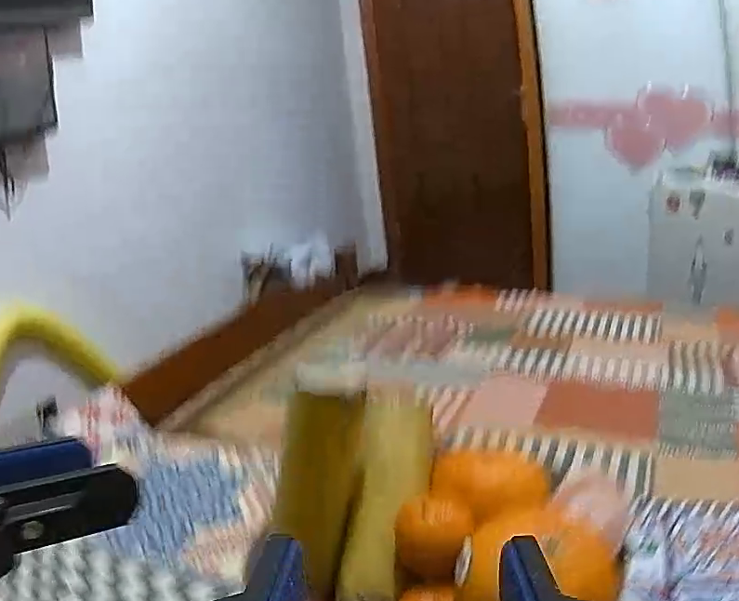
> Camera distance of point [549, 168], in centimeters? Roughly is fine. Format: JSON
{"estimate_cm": 207}
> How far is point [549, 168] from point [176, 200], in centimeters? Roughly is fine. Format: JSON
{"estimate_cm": 133}
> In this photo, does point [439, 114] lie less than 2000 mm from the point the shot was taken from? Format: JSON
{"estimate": false}
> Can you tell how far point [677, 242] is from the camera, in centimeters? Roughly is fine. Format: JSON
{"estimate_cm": 158}
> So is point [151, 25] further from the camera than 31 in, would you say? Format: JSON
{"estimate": true}
